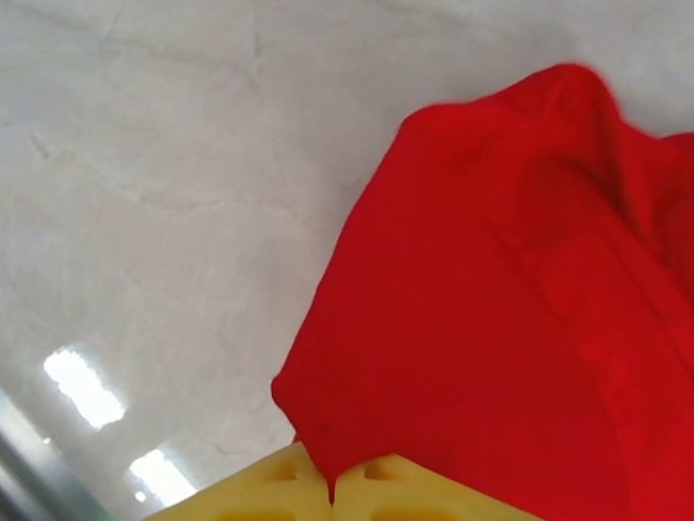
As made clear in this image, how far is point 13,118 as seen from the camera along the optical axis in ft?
0.794

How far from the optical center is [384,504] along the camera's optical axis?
71 mm

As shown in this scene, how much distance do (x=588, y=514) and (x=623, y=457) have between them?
0.028 metres

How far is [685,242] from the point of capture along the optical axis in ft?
0.832

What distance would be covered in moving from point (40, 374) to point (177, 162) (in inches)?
4.31

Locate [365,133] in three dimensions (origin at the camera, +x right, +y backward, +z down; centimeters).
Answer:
(0.9, -26.2, -5.8)

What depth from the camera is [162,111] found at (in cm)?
25.0

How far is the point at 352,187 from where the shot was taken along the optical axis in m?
0.261

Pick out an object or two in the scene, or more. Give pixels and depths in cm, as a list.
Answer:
- red cloth (526, 346): 24.3 cm

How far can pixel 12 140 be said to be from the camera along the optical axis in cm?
24.2

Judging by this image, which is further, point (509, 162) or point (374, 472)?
point (509, 162)

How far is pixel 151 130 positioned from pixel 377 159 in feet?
0.333

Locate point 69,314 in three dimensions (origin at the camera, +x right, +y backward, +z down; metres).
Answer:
(-0.120, -0.244, 0.023)

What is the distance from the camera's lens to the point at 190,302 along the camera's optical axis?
25.1 centimetres

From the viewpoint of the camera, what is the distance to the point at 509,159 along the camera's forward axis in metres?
0.246

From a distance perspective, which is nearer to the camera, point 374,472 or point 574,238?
point 374,472

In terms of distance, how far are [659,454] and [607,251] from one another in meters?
0.090
